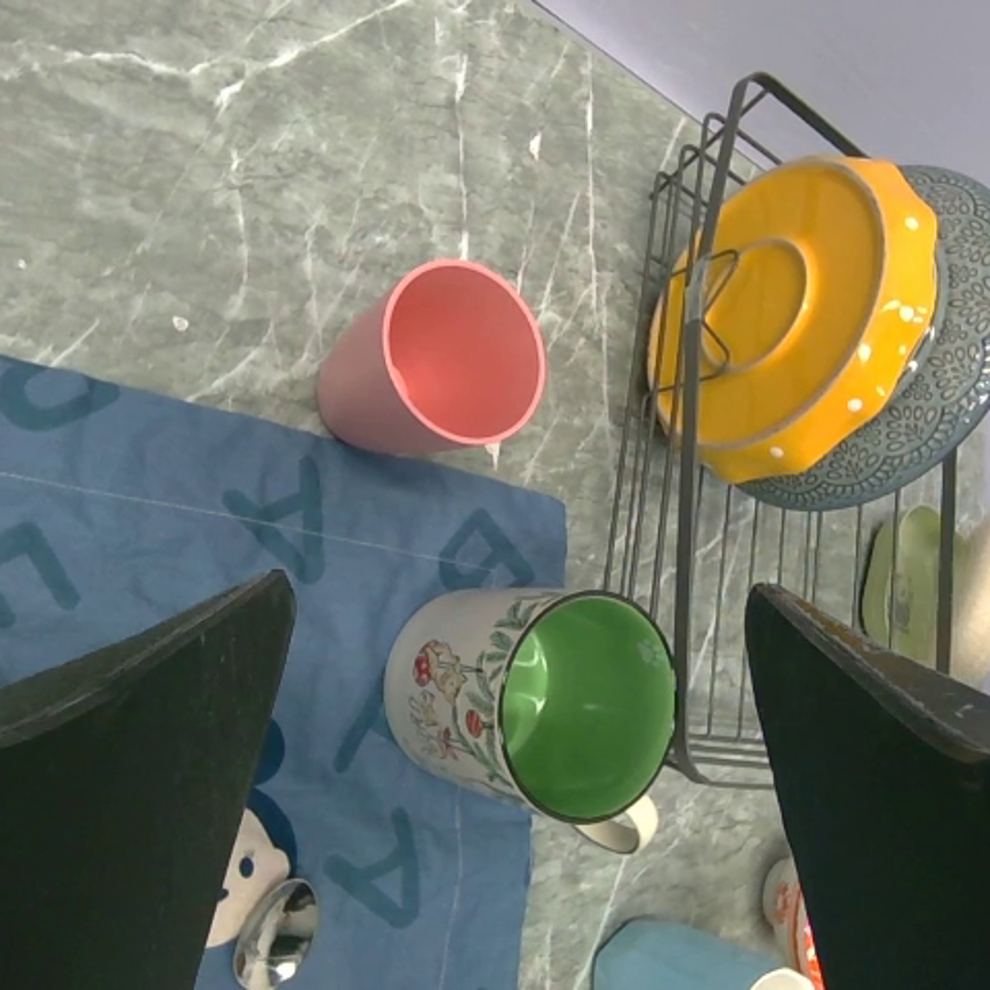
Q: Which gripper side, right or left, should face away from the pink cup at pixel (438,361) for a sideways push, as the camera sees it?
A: Right
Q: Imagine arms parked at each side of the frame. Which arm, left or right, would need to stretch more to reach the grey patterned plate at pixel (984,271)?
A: Left
